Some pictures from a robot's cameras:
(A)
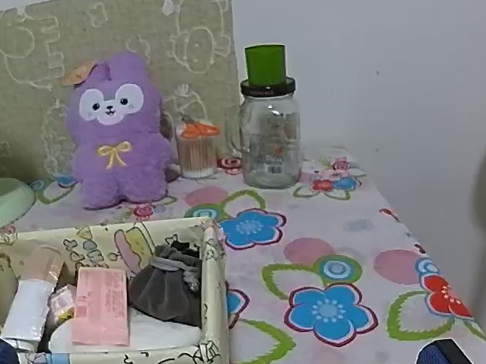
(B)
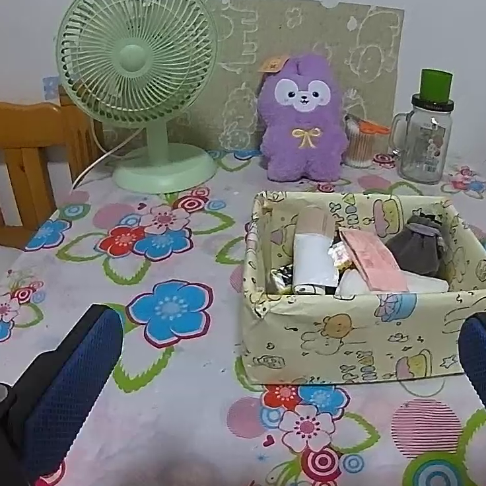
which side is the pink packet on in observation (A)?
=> left
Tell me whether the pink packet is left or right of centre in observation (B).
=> right
